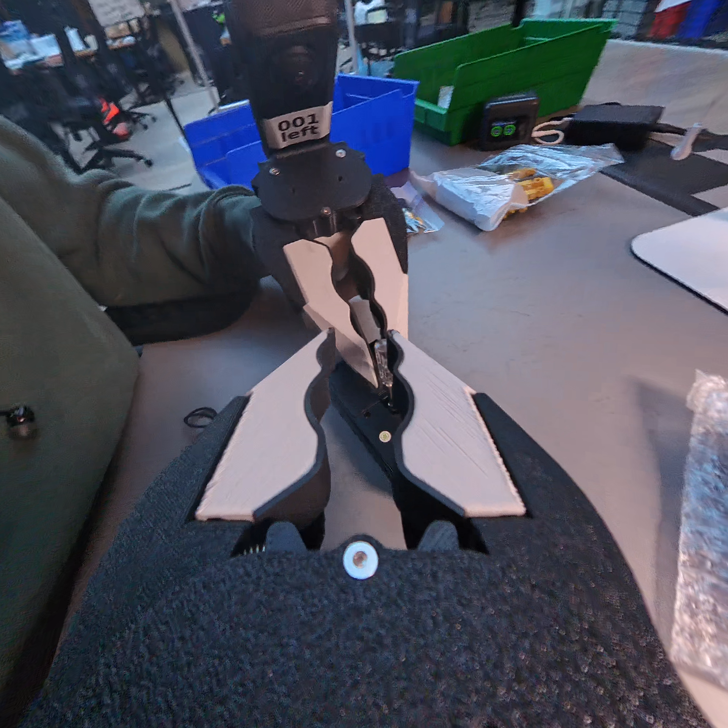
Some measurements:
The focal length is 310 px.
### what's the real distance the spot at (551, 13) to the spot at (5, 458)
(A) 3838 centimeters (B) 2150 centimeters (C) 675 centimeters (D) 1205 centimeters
(C)

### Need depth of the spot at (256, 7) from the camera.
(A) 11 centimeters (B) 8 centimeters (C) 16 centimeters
(A)

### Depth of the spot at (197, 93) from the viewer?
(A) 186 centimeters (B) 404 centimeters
(B)

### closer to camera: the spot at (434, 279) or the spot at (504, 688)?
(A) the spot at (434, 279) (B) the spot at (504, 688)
(B)

